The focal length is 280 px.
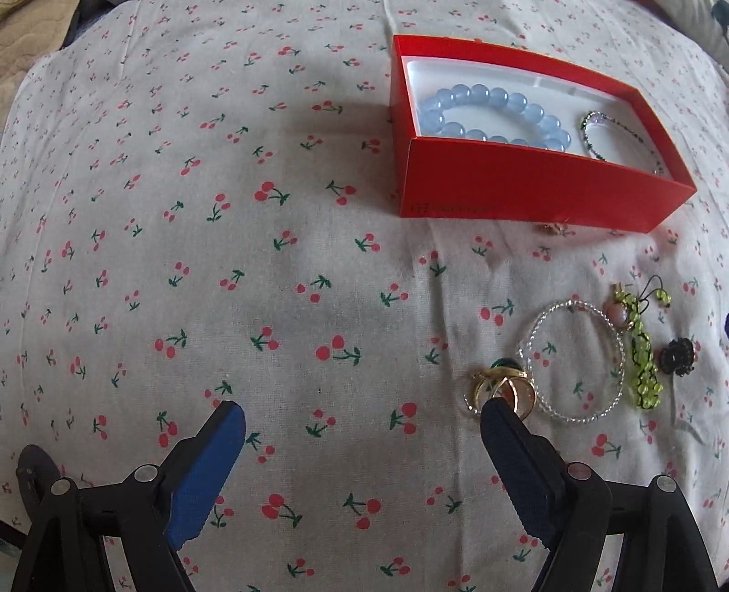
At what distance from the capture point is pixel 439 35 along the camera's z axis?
0.210 m

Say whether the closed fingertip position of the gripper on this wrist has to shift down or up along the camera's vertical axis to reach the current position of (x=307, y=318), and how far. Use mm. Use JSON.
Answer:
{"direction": "up", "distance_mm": 29}

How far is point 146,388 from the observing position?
0.139m

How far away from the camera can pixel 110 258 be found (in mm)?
160

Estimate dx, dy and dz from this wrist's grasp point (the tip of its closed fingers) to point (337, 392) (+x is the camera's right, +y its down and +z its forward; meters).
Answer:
(-0.012, 0.002, 0.010)

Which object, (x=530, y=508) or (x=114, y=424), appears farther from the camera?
(x=114, y=424)

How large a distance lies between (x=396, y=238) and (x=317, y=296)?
4.9 centimetres

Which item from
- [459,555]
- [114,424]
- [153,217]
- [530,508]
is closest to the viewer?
[530,508]

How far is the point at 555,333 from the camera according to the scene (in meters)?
0.149

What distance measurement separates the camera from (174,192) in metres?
0.169

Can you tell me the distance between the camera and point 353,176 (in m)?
0.172

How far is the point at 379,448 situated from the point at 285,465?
0.042 metres

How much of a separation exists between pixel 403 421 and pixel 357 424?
0.064 ft

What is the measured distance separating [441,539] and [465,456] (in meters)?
0.040

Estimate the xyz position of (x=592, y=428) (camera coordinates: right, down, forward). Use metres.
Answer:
(0.114, 0.061, 0.131)

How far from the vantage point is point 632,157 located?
14.4cm

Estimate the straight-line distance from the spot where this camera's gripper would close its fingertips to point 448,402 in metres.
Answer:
0.038

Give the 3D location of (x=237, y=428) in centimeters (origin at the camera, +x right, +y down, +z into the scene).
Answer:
(-4.1, 4.0, 9.8)

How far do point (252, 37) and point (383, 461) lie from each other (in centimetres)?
34.2

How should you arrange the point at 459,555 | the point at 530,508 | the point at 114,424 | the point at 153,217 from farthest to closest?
the point at 153,217 → the point at 114,424 → the point at 459,555 → the point at 530,508

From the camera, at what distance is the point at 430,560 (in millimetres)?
112

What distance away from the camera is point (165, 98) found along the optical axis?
0.204 m

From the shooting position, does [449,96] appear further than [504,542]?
Yes

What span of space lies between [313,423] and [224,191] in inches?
5.14

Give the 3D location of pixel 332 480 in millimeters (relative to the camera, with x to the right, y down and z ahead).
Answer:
(-14, 74, 128)

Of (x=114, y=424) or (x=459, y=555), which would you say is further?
(x=114, y=424)

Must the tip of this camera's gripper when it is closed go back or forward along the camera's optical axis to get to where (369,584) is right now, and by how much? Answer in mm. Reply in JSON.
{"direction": "back", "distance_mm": 22}
